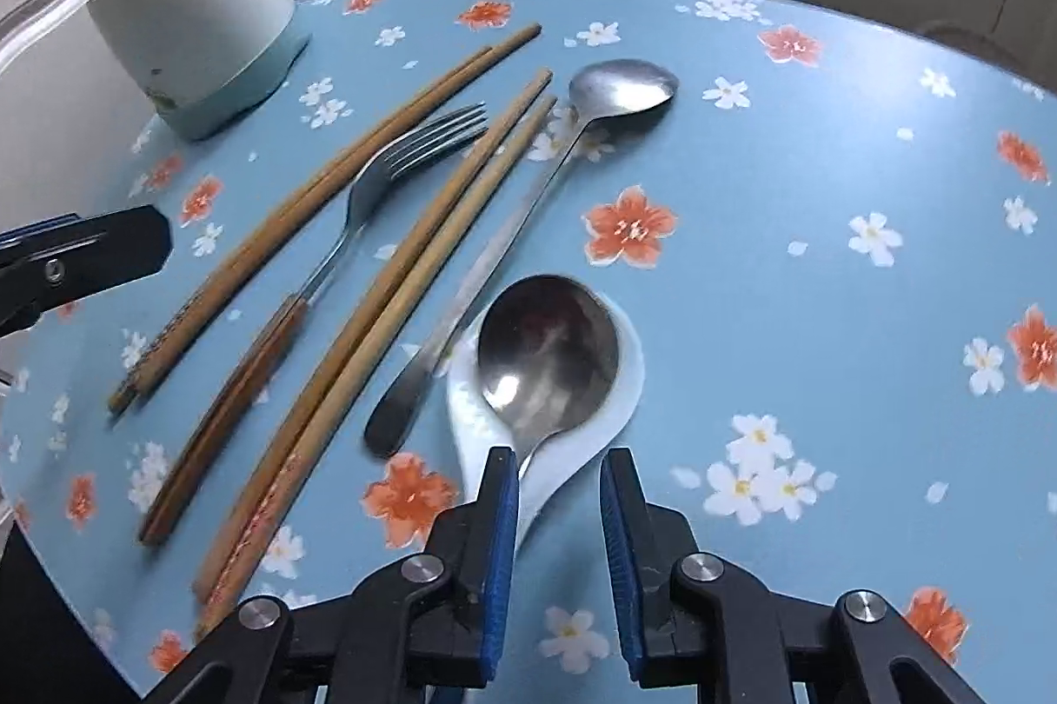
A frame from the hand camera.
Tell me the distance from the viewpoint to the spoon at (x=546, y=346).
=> 14.2 centimeters
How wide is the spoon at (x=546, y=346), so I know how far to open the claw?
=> 4.1 centimeters
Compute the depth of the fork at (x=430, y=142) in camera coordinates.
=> 18.8 centimeters
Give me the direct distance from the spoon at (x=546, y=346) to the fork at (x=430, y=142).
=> 9.7 centimeters
